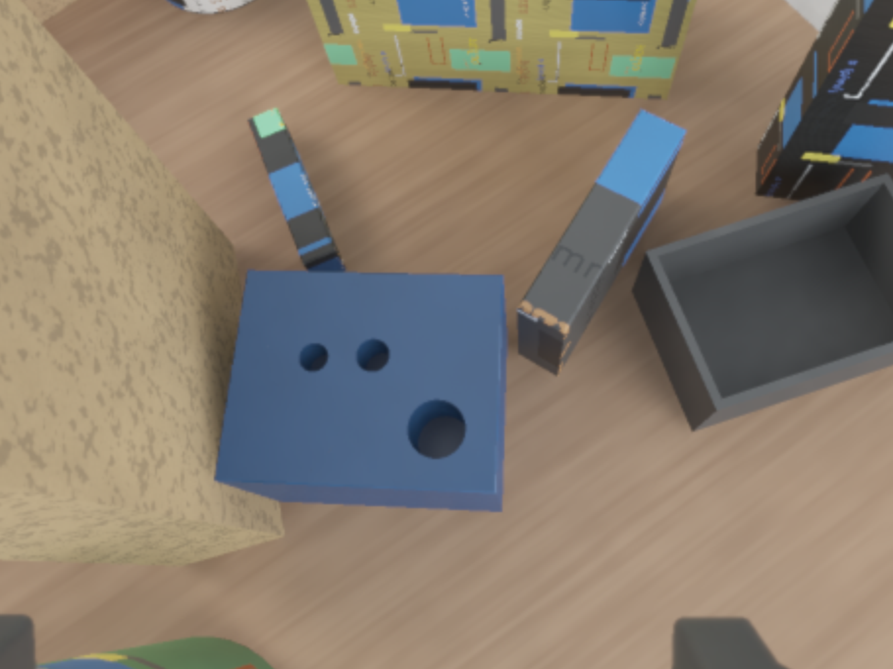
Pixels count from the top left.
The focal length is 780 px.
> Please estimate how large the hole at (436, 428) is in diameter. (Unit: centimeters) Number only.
1.7
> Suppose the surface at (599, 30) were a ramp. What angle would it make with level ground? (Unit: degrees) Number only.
90
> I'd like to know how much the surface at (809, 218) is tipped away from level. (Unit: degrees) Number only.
90
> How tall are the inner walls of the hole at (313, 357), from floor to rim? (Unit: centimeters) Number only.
1.4
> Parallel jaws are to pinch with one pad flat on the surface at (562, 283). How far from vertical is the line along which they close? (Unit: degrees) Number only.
0
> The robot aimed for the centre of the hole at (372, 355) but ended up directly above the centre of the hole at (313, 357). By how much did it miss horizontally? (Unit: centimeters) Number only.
1.8
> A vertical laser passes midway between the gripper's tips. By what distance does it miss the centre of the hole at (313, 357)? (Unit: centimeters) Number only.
8.3
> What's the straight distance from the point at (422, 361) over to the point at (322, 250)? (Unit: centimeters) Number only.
8.4
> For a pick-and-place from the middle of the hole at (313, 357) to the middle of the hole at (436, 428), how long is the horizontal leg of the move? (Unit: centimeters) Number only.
4.3
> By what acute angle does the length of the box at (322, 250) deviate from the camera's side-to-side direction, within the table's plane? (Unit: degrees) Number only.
67
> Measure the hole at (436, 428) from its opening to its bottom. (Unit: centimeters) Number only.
2.5
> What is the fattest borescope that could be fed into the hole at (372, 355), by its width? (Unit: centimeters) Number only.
1.0
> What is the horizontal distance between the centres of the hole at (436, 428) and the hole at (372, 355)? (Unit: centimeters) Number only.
2.9
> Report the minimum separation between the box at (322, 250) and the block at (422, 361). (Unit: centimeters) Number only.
2.0
